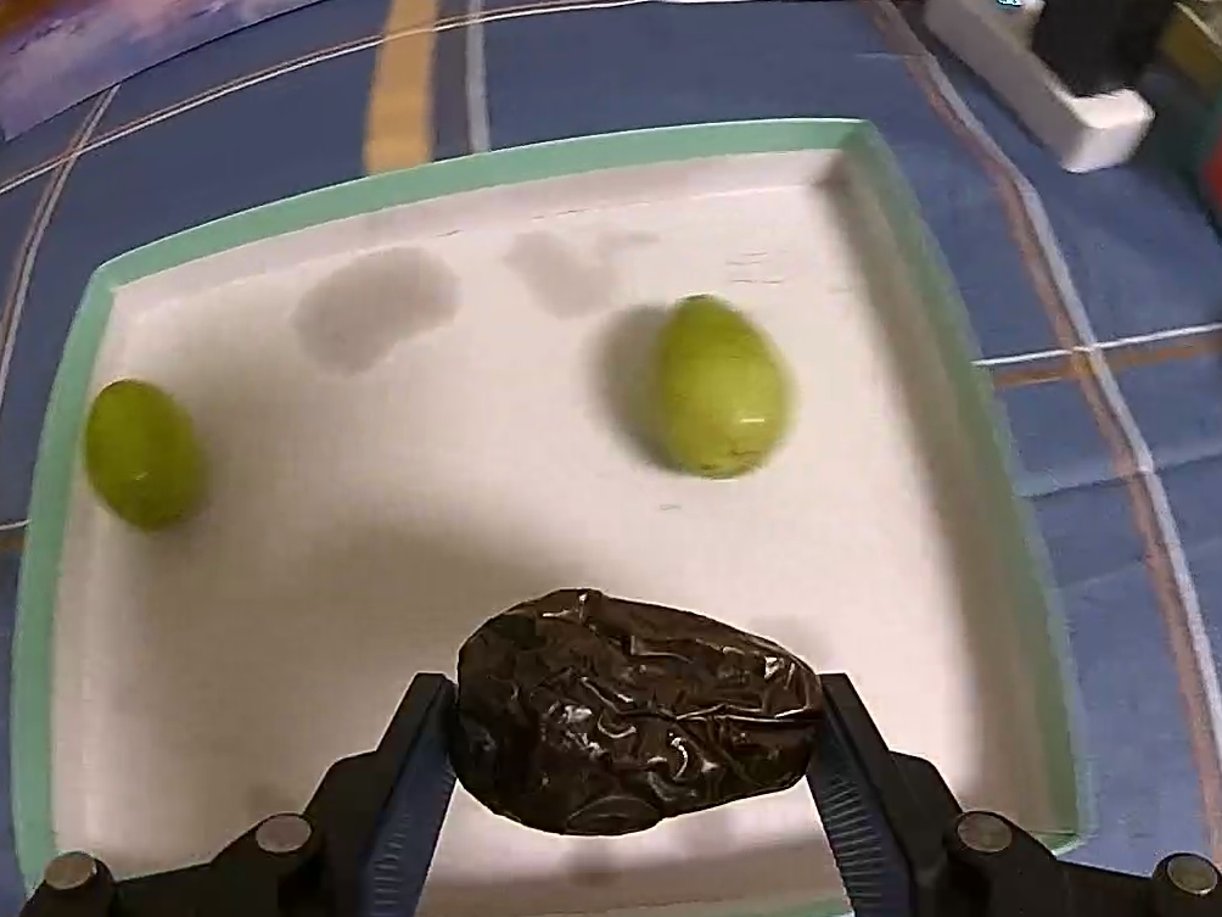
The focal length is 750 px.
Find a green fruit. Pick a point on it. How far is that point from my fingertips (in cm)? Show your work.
Where the fingertips would meet: at (630, 703), depth ≈ 12.9 cm
Green fruit: at (719, 373), depth ≈ 18.4 cm
Ahead = object depth − fingertip depth = 18.4 − 12.9 = 5.5 cm
Right of the fingertips ≈ 2.3 cm
Down from the fingertips ≈ -6.8 cm
Straight-line distance = √(ahead² + right² + down²) = √(5.5² + 2.3² + (-6.8)²) = 9.0 cm
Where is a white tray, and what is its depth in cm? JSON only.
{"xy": [401, 362], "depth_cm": 23.3}
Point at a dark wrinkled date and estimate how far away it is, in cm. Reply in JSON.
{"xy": [604, 714], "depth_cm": 9.8}
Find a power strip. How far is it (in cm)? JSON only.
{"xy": [982, 16], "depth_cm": 25.8}
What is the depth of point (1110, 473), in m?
0.206
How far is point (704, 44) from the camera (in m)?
0.285
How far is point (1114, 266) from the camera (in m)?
0.232
